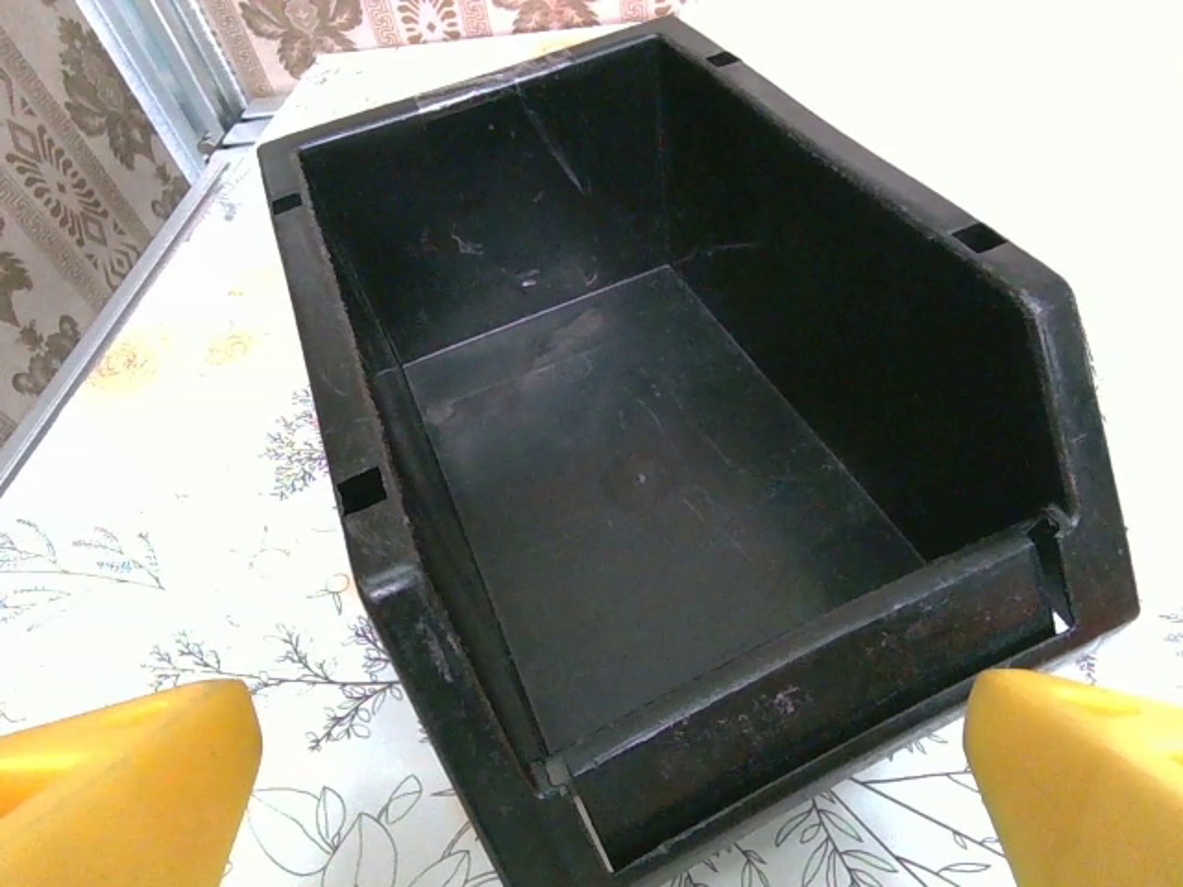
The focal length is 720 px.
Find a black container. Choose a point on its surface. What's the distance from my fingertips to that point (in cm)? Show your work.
Where the fingertips would meet: pixel (611, 708), depth ≈ 9.4 cm
Black container: pixel (712, 429), depth ≈ 20.3 cm
Ahead = object depth - fingertip depth = 20.3 - 9.4 = 10.9 cm
Right of the fingertips ≈ 3.0 cm
Down from the fingertips ≈ -3.9 cm
Distance = sqrt(ahead^2 + right^2 + down^2) = sqrt(10.9^2 + 3.0^2 + (-3.9)^2) = 12.0 cm
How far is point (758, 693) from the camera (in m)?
0.11
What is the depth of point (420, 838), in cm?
14.8
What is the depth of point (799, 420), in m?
0.20
